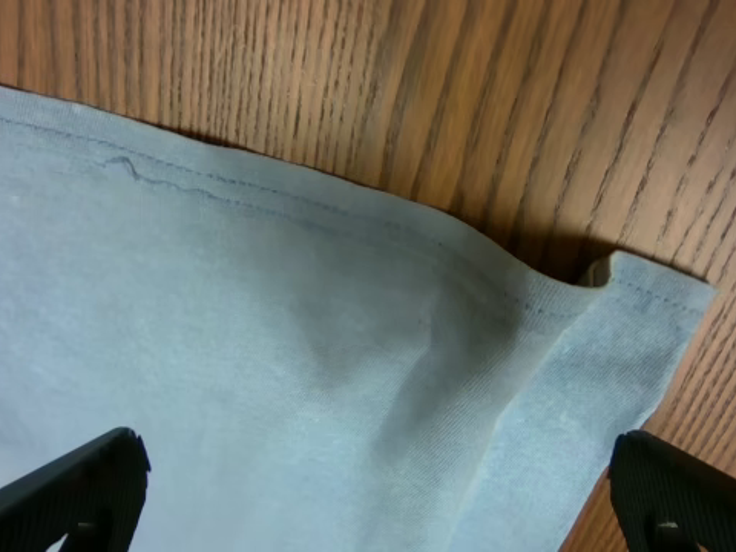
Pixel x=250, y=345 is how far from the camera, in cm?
17.0
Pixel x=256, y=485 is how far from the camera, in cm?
19.5
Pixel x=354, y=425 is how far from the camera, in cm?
17.8
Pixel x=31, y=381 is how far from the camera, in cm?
18.6
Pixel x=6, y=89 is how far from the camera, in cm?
14.5
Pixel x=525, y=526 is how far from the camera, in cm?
18.9
